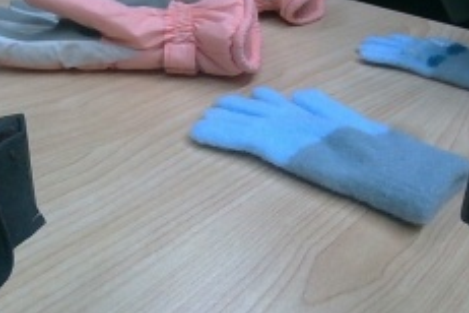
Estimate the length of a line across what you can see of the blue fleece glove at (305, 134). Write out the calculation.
Physical size ≈ 13.2 cm
Opposite edges: (217, 101), (455, 190)
Size in pixels = √((455 - 217)² + (190 - 101)²) = 254 px
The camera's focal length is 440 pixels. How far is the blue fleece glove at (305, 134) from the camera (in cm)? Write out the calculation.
Depth = focal length × physical size / size in pixels = 440 × 13.2 / 254 = 22.9 cm
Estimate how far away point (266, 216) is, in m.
0.192
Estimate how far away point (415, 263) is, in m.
0.171
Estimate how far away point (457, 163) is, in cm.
20.3
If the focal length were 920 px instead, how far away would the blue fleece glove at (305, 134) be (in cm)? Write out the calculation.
Depth = focal length × physical size / size in pixels = 920 × 13.2 / 254 = 47.8 cm
